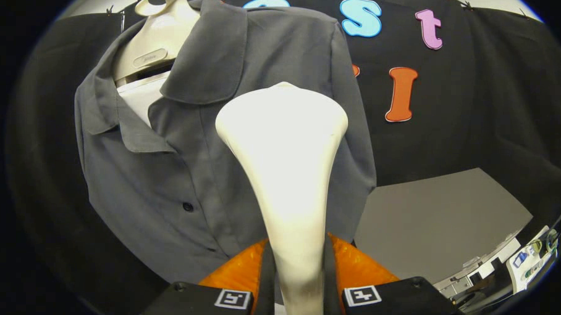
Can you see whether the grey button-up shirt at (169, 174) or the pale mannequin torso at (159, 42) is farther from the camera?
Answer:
The grey button-up shirt.
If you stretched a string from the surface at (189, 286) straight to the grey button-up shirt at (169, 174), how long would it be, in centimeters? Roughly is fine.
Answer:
20 cm.
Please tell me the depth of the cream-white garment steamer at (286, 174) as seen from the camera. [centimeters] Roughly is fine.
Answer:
12 cm.
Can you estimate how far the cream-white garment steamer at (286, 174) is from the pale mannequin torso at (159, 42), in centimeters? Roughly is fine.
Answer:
23 cm.
